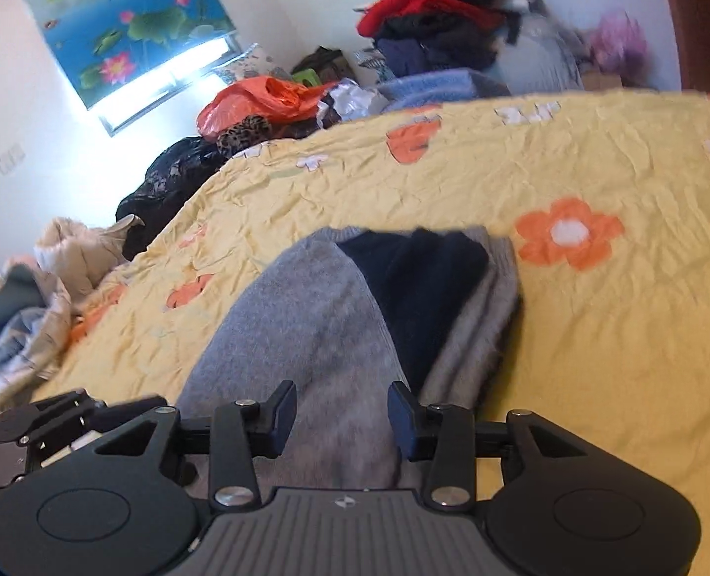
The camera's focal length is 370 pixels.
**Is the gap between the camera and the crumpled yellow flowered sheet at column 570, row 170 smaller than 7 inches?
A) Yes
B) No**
B) No

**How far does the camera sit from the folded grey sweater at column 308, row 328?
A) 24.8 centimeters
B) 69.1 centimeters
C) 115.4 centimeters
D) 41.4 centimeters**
A) 24.8 centimeters

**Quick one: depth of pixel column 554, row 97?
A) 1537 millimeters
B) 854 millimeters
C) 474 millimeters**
C) 474 millimeters

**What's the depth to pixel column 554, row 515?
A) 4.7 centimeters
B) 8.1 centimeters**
A) 4.7 centimeters

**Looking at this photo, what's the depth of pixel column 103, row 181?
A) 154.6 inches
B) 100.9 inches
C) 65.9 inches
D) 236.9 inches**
C) 65.9 inches

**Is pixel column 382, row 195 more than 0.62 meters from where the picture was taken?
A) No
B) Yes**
A) No

